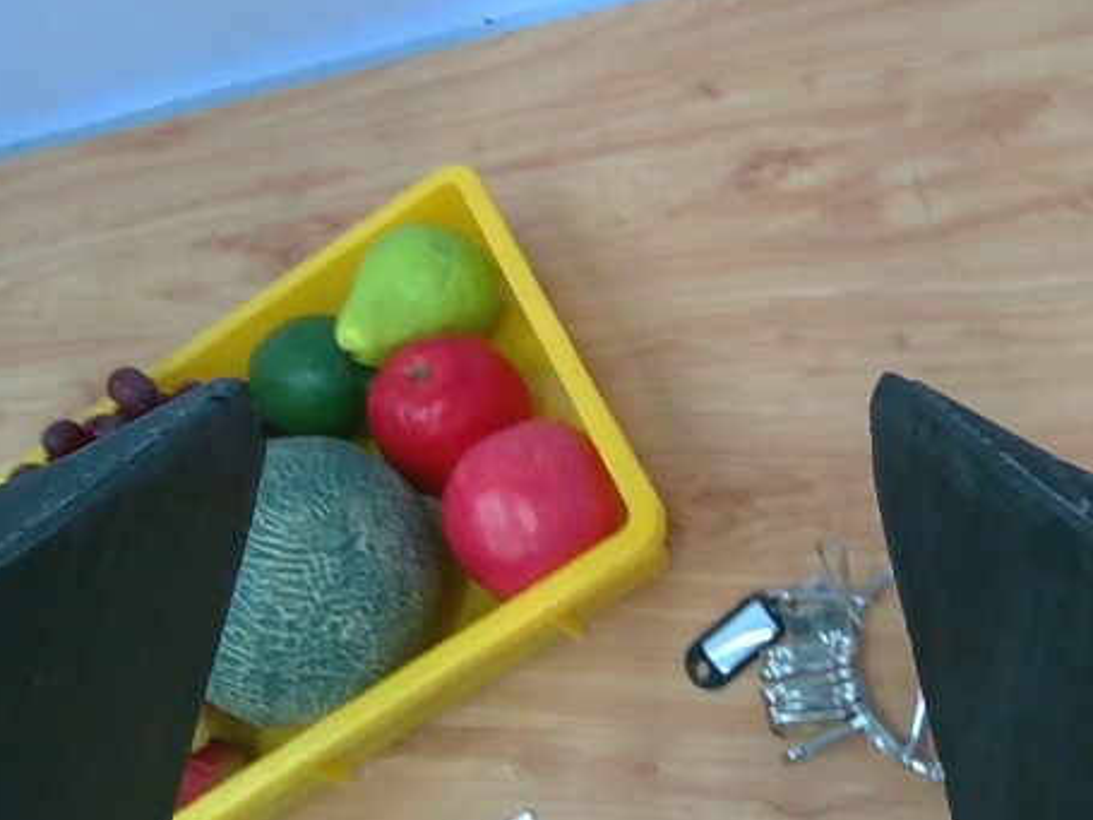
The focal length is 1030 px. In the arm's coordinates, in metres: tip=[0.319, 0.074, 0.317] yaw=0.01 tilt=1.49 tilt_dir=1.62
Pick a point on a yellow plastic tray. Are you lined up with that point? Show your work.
Yellow plastic tray: pixel (496, 636)
Where the gripper would land if it went straight down: (885, 761)
Offset right in the picture ≈ -0.132 m
Offset up in the picture ≈ 0.044 m
Picture right, in the arm's axes = (cos(yaw), sin(yaw)) = (cos(0.01), sin(0.01)) = (1.000, 0.010)
Picture up, in the arm's axes = (-sin(yaw), cos(yaw)) = (-0.010, 1.000)
Move = offset right × picture right + offset up × picture up = -0.132 × (1.000, 0.010) + 0.044 × (-0.010, 1.000) = (-0.132, 0.043) m
Goal = tip + move = (0.319, 0.074) + (-0.132, 0.043) = (0.187, 0.117) m
Length of the move = √((-0.132)² + 0.043²) = 0.139 m
Lined up (within 0.02 m)? 0.139 ≥ 0.02, so no
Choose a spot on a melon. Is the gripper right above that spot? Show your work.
Melon: pixel (339, 580)
Where the gripper would land if it went straight down: (885, 761)
Offset right in the picture ≈ -0.182 m
Offset up in the picture ≈ 0.061 m
Picture right, in the arm's axes = (cos(yaw), sin(yaw)) = (cos(0.01), sin(0.01)) = (1.000, 0.010)
Picture up, in the arm's axes = (-sin(yaw), cos(yaw)) = (-0.010, 1.000)
Move = offset right × picture right + offset up × picture up = -0.182 × (1.000, 0.010) + 0.061 × (-0.010, 1.000) = (-0.183, 0.059) m
Goal = tip + move = (0.319, 0.074) + (-0.183, 0.059) = (0.136, 0.133) m
Length of the move = √((-0.183)² + 0.059²) = 0.192 m
Lined up (within 0.02 m)? 0.192 ≥ 0.02, so no
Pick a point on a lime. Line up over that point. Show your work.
Lime: pixel (311, 383)
Where the gripper would land if it went straight down: (885, 761)
Offset right in the picture ≈ -0.242 m
Offset up in the picture ≈ 0.179 m
Picture right, in the arm's axes = (cos(yaw), sin(yaw)) = (cos(0.01), sin(0.01)) = (1.000, 0.010)
Picture up, in the arm's axes = (-sin(yaw), cos(yaw)) = (-0.010, 1.000)
Move = offset right × picture right + offset up × picture up = -0.242 × (1.000, 0.010) + 0.179 × (-0.010, 1.000) = (-0.244, 0.177) m
Goal = tip + move = (0.319, 0.074) + (-0.244, 0.177) = (0.075, 0.251) m
Length of the move = √((-0.244)² + 0.177²) = 0.301 m
Lined up to begin with (within 0.02 m)? 0.301 ≥ 0.02, so no
